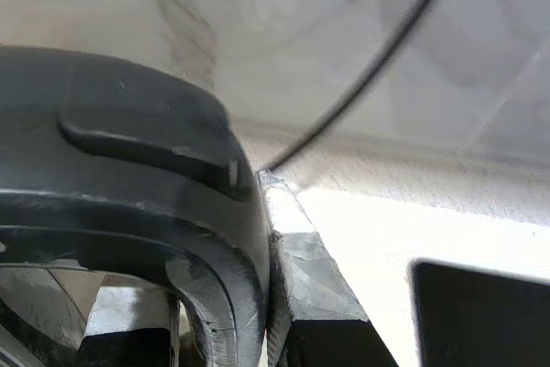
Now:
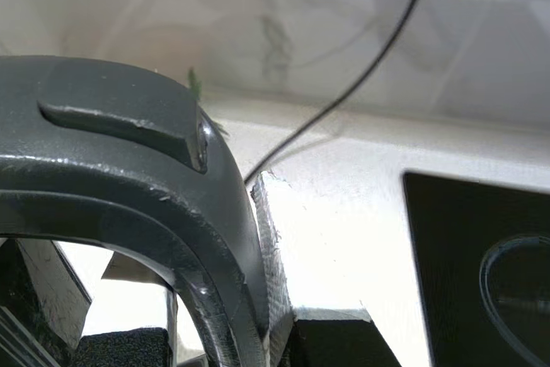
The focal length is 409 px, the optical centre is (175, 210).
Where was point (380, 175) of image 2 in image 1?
[375, 257]
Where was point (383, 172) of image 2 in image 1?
[380, 251]
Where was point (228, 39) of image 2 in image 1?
[95, 23]
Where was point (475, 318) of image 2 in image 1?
out of view
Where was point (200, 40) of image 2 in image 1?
[45, 25]
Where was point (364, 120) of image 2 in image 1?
[351, 163]
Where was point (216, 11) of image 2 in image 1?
out of view
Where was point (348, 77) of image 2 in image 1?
[323, 94]
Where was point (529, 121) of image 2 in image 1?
out of view
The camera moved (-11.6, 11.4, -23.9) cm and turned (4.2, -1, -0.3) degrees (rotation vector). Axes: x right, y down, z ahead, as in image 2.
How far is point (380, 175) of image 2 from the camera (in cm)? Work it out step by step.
In image 1: (375, 257)
Lens distortion: small
Corrected for the turn = (375, 257) rotated by (-4.2, 1, 0.3) degrees = (386, 289)
Shift in y = 289 - 175 = 114 px
Pixels from centre = 289 - 210 = 79 px
Depth = (focal length * move down - pixels from centre * move ahead) / shift = (409 * 11.4 - 79 * (-23.9)) / 114 = (4662.6 - (-1888.1)) / 114 = 6550.7 / 114 = 57.5 cm
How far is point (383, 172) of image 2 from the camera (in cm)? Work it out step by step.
In image 1: (380, 251)
Lens distortion: small
Corrected for the turn = (380, 251) rotated by (-4.2, 1, 0.3) degrees = (391, 283)
Shift in y = 283 - 172 = 111 px
Pixels from centre = 283 - 210 = 73 px
Depth = (focal length * move down - pixels from centre * move ahead) / shift = (409 * 11.4 - 73 * (-23.9)) / 111 = (4662.6 - (-1744.7)) / 111 = 6407.3 / 111 = 57.7 cm
